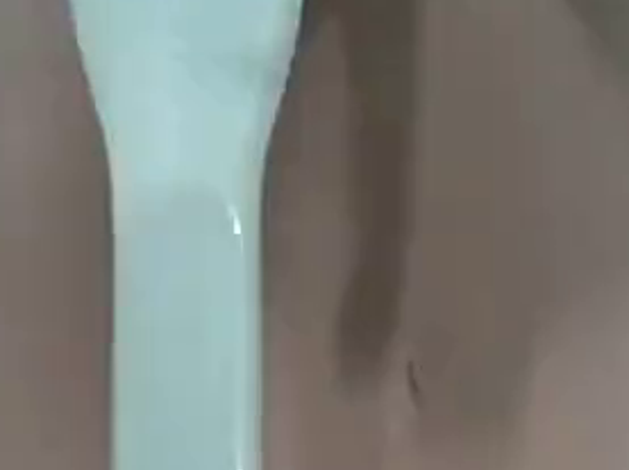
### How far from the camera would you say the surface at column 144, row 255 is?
The camera sees the surface at column 144, row 255 at a depth of 0.131 m.

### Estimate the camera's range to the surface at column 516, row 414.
Measured from the camera, the surface at column 516, row 414 is 0.216 m away.

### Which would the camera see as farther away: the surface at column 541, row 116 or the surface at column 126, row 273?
Of the surface at column 541, row 116 and the surface at column 126, row 273, the one farther from the camera is the surface at column 541, row 116.

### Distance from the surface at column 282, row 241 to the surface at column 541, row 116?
Measured point to point, the surface at column 541, row 116 and the surface at column 282, row 241 are 0.062 m apart.

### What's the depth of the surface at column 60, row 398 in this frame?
Relative to the camera, the surface at column 60, row 398 sits at a depth of 0.211 m.

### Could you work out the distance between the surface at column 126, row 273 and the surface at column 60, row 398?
The actual distance between the surface at column 126, row 273 and the surface at column 60, row 398 is close to 0.094 m.

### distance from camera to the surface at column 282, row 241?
The distance between the lens and the surface at column 282, row 241 is 0.203 m.

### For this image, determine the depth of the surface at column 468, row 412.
Relative to the camera, the surface at column 468, row 412 sits at a depth of 0.215 m.

